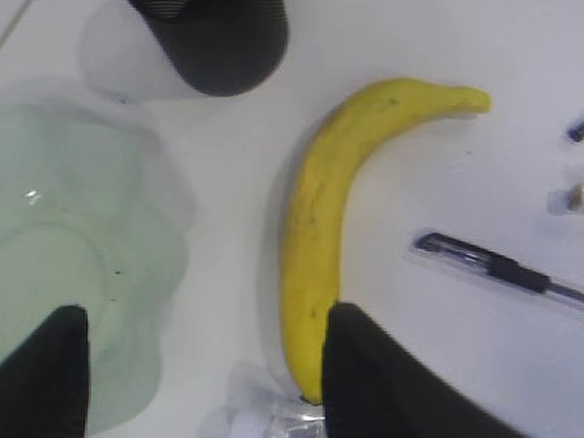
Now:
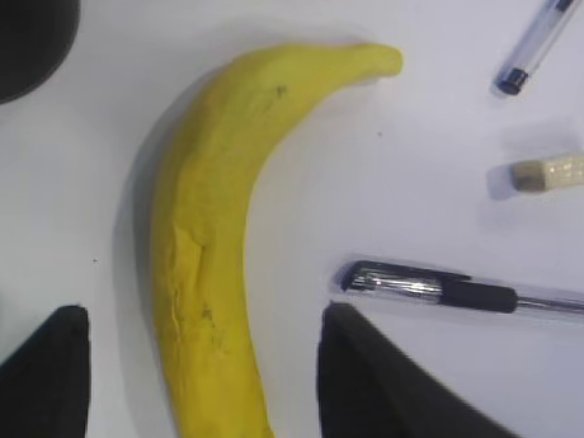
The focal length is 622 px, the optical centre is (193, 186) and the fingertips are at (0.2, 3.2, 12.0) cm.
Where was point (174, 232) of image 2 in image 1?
[305, 171]
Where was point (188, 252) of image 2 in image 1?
[310, 184]
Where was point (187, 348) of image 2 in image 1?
[296, 239]
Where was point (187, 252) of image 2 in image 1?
[309, 184]
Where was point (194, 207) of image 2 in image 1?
[321, 159]
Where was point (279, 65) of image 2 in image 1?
[396, 87]
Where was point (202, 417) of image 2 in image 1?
[295, 282]
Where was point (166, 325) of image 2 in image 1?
[288, 226]
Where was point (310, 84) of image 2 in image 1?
[416, 103]
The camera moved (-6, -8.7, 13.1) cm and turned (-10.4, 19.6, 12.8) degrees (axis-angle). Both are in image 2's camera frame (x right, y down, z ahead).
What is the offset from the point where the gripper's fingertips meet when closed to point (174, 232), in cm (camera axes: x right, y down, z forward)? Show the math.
In image 1: (305, 171)
Lens distortion: small
With the camera's turn undone = (305, 171) rotated by (10.4, -19.6, -12.8) degrees = (72, 55)
Shift in y = 55 − 232 = -177 px
Pixels from centre = 55 − 186 = -131 px
Depth = (focal length × move down − pixels from centre × move ahead) ÷ shift = (622 × (-8.7) − (-131) × 13.1) ÷ (-177) = (-5411.4 − (-1716.1)) ÷ (-177) = -3695.3 ÷ (-177) = 20.9 cm
Right of the camera = (x − centre x) × depth ÷ focal length = (174 − 193) × 20.9 ÷ 622 = -0.6 cm
Down from the camera = (y − centre y) × depth ÷ focal length = (232 − 186) × 20.9 ÷ 622 = 1.5 cm
Offset = (right, down, depth) − fingertips = (-0.6, 1.5, 20.9) − (0.2, 3.2, 12.0) = (-0.8, -1.7, 8.9) cm
Would the fingertips close on that exact spot? no
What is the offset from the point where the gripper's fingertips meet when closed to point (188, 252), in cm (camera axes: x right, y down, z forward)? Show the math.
In image 1: (310, 184)
Lens distortion: small
With the camera's turn undone = (310, 184) rotated by (10.4, -19.6, -12.8) degrees = (80, 68)
Shift in y = 68 − 252 = -184 px
Pixels from centre = 68 − 186 = -118 px
Depth = (focal length × move down − pixels from centre × move ahead) ÷ shift = (622 × (-8.7) − (-118) × 13.1) ÷ (-184) = (-5411.4 − (-1545.8)) ÷ (-184) = -3865.6 ÷ (-184) = 21.0 cm
Right of the camera = (x − centre x) × depth ÷ focal length = (188 − 193) × 21.0 ÷ 622 = -0.2 cm
Down from the camera = (y − centre y) × depth ÷ focal length = (252 − 186) × 21.0 ÷ 622 = 2.2 cm
Offset = (right, down, depth) − fingertips = (-0.2, 2.2, 21.0) − (0.2, 3.2, 12.0) = (-0.4, -1.0, 9.0) cm
Would the fingertips close on that exact spot? no
